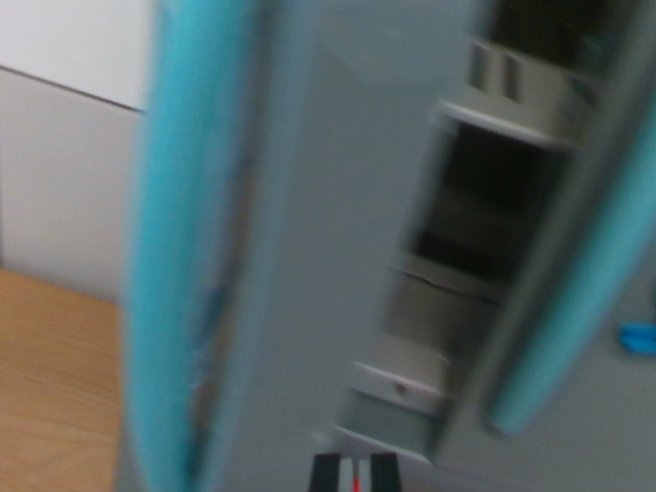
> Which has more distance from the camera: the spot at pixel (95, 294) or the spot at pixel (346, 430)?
spot at pixel (95, 294)
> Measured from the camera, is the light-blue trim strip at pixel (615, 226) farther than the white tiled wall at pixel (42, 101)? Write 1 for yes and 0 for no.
0
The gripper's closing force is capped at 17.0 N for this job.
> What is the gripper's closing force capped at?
The closing force is capped at 17.0 N.
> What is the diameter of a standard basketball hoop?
A standard basketball hoop is about 46 cm (18 inches) across on the inside.
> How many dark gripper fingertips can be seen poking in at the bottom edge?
Two fingertips.
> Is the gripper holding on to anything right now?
No, there is nothing visible between its fingertips.
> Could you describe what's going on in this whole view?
The view is blurry and tilted, showing a large grey surface with dark recessed openings and long turquoise strips on either side. On the left there is a pale wall above a light wood-coloured surface. The tips of a dark gripper show at the bottom edge.
